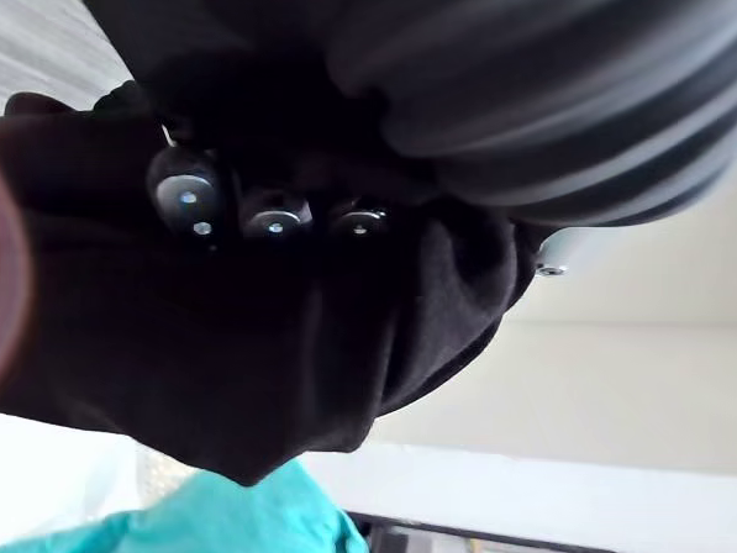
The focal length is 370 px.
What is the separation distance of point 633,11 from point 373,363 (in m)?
0.064

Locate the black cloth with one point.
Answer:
(238, 338)

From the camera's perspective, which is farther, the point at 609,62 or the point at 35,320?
the point at 35,320

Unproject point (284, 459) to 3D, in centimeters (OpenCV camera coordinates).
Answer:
(-1.8, 3.9, 7.9)

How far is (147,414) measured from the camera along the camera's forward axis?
7.9 cm

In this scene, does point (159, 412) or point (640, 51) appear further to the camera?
point (159, 412)

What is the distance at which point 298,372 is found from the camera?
0.077 metres

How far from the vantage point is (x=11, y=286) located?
8.0cm

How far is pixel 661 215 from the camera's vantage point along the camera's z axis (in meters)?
0.065

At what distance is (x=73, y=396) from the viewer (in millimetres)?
80

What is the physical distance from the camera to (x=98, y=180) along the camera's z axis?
8.2 cm

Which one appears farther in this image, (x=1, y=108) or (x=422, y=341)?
(x=1, y=108)

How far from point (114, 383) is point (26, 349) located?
20 millimetres

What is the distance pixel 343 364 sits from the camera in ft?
0.253

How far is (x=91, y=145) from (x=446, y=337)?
86 millimetres

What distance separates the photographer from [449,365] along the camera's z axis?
0.291ft

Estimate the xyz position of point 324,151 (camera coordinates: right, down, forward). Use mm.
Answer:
(-8, -24, 73)

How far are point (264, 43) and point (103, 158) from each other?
47mm
